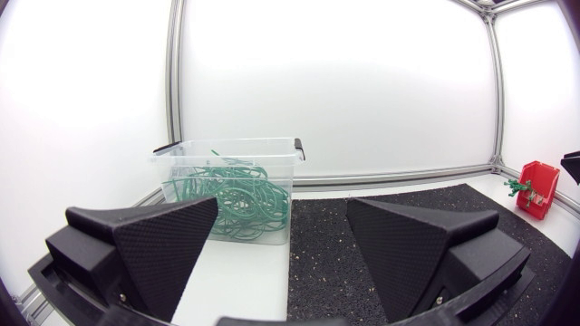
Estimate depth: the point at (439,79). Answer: The camera is separated from the point at (439,79) by 55.2 centimetres.
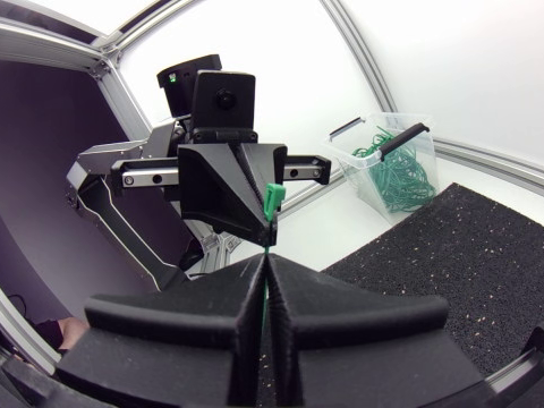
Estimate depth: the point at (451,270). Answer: The camera is separated from the point at (451,270) by 31.1 centimetres.
